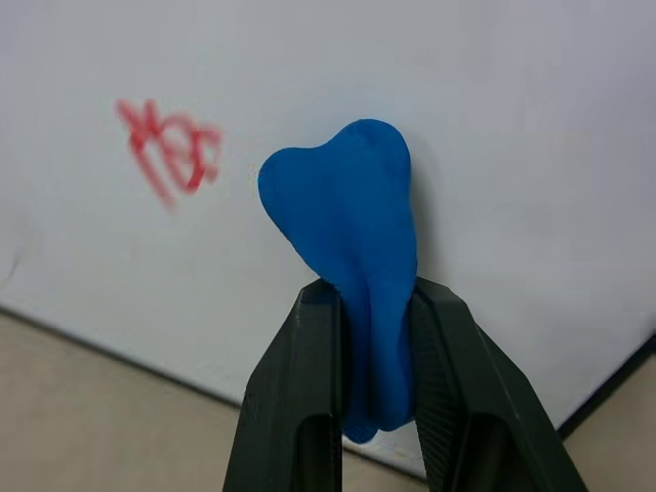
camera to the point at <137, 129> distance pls Around 11.7 cm
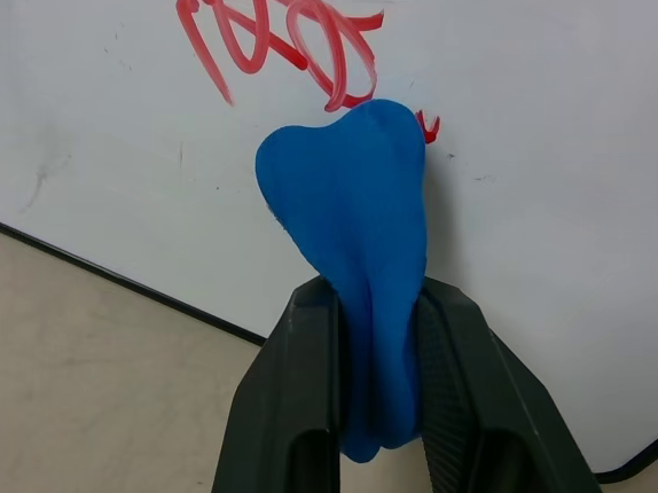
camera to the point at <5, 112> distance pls Around 13.3 cm
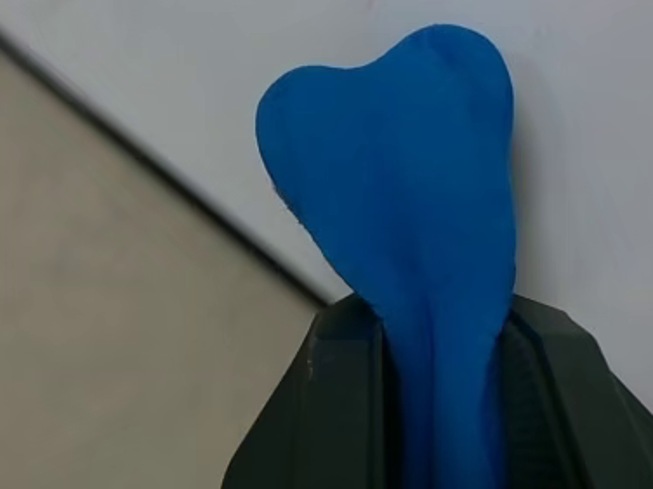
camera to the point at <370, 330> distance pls Around 8.0 cm
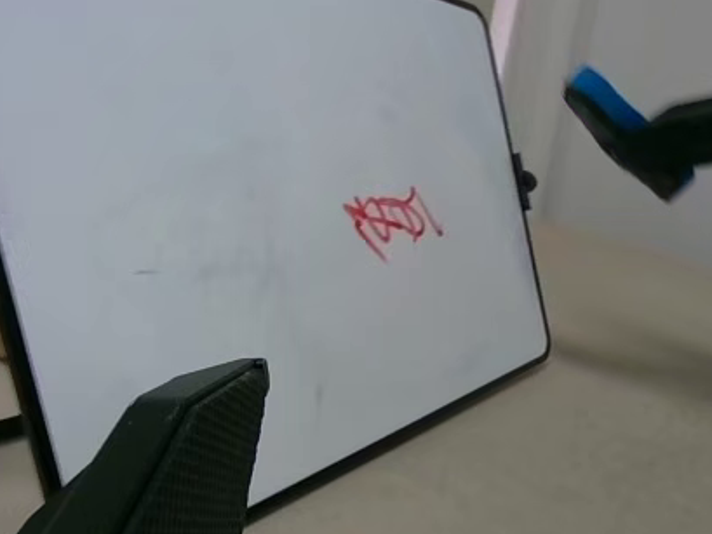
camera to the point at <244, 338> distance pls Around 22.8 cm
